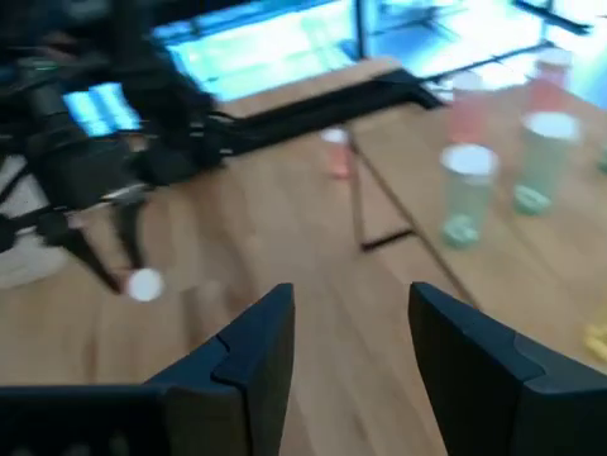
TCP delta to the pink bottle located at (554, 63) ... 0.153 metres to the right, then 0.063 metres up, then 0.209 metres forward
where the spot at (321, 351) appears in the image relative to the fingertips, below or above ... below
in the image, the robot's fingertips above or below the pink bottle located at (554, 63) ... below
